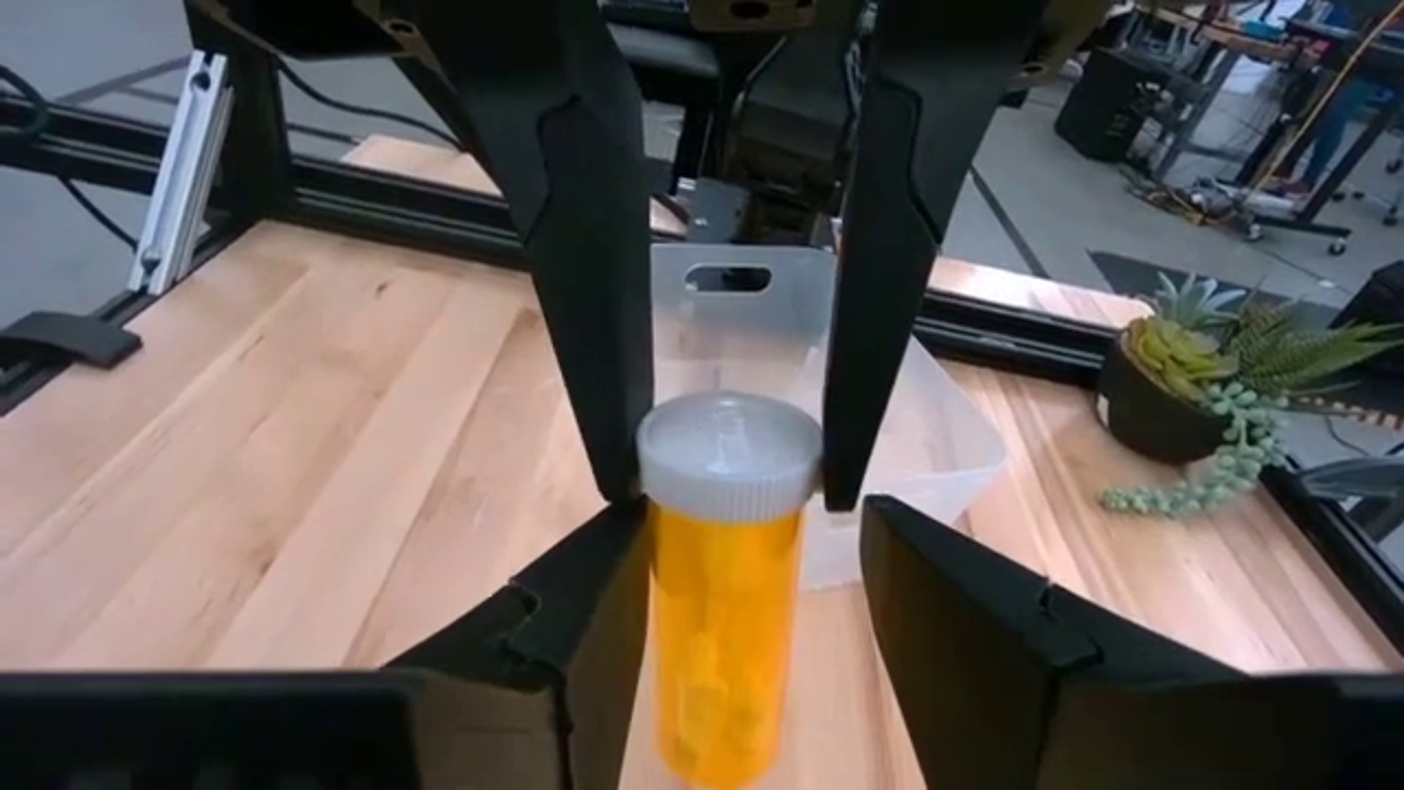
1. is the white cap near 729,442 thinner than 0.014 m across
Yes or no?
no
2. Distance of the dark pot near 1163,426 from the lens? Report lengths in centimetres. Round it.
46 cm
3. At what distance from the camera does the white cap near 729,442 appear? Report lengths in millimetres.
99 mm
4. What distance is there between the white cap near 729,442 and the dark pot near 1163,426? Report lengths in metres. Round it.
0.47 m
